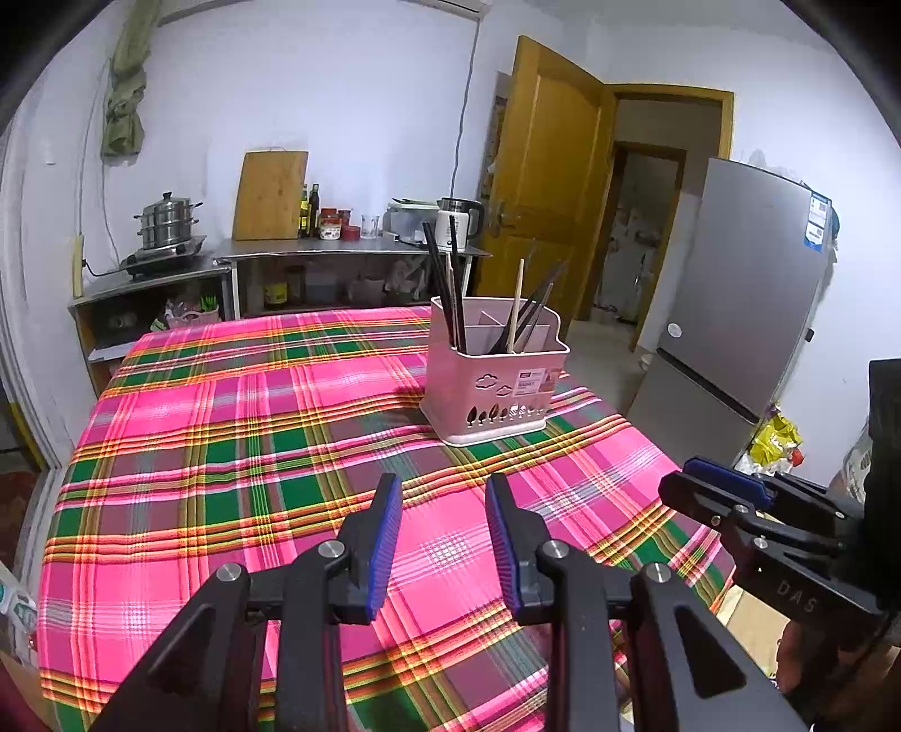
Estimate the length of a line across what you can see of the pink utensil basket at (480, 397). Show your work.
Actual size ≈ 17.9 cm
Edge pixels: (487, 440), (503, 298)
Size in the image = √((503 − 487)² + (440 − 298)²) = 143 px
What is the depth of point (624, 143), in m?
2.411
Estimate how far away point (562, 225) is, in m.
1.733
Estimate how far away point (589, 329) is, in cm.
319.8
